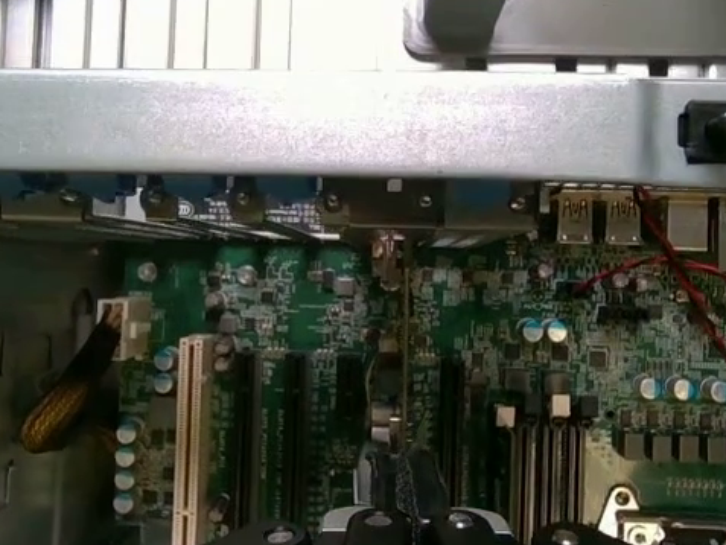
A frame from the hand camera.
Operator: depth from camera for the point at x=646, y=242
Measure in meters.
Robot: 0.225 meters
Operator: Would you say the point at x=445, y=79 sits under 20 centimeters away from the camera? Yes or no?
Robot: yes
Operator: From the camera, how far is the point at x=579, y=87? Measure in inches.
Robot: 3.5 inches
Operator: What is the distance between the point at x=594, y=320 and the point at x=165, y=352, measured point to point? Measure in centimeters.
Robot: 17.2 centimeters
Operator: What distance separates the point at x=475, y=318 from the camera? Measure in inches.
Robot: 9.6 inches
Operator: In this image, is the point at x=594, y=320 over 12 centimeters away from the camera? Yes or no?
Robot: yes
